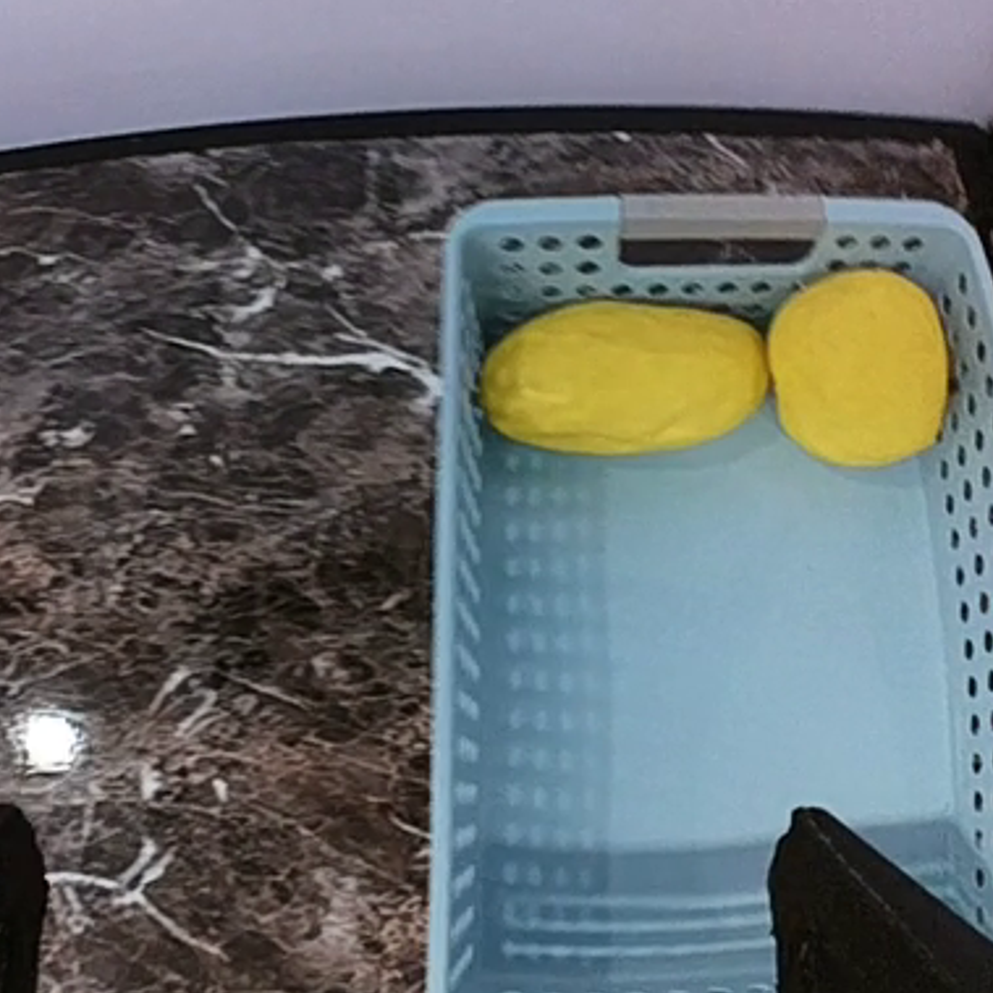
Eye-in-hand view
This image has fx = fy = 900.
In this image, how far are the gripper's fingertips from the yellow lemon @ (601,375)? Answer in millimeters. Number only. 250
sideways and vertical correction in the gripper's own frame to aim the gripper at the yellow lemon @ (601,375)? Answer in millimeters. right by 70, then down by 39
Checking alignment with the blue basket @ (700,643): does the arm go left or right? right
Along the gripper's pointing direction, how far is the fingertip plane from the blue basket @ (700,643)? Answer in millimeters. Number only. 197
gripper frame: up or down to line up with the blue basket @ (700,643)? down
